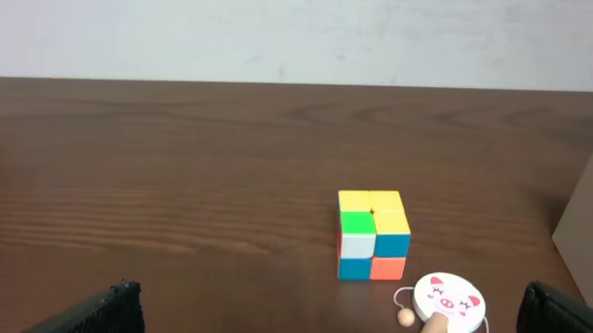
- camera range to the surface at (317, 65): 60.2 centimeters.
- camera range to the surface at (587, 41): 54.4 centimeters.
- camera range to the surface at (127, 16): 58.2 centimeters.
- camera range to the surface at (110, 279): 31.3 centimeters.
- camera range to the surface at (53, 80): 64.1 centimeters.
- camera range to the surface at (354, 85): 61.4 centimeters.
